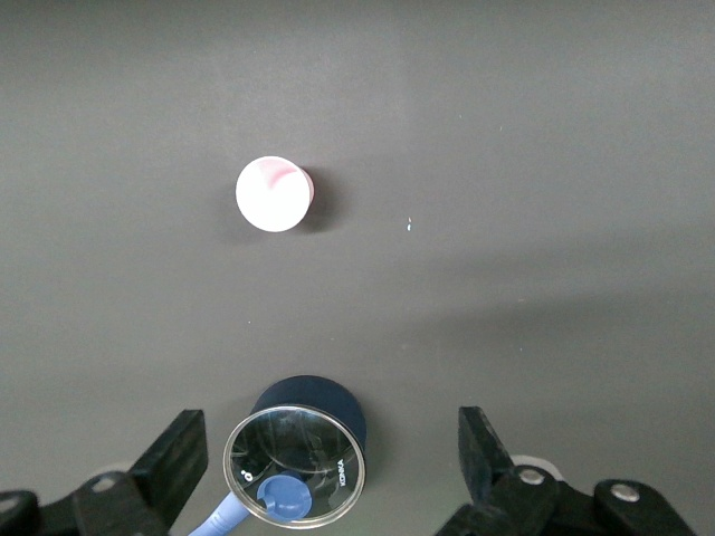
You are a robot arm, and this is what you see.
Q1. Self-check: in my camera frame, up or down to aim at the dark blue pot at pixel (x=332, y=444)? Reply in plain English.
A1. To line up on the dark blue pot at pixel (x=332, y=444), the camera view shows the gripper should go down.

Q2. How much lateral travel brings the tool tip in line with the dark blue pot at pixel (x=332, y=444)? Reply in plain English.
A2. The off-center distance of the dark blue pot at pixel (x=332, y=444) from the gripper centerline is 0.026 meters to the left.

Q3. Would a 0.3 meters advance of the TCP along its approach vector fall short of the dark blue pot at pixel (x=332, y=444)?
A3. Yes.

